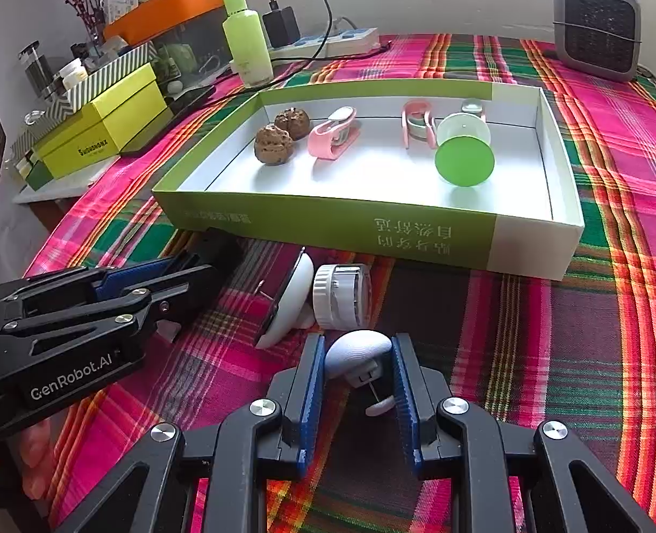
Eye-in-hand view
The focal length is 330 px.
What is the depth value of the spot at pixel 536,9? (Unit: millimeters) Roughly 365 mm.
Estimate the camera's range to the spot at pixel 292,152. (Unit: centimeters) Roughly 23.5 cm.
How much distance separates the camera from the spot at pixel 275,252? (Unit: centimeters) Roughly 18.3 cm.
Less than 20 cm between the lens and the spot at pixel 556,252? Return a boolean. True
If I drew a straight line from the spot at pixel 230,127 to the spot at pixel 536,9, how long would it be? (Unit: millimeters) Roughly 575 mm.
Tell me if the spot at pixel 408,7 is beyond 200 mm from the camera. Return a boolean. True
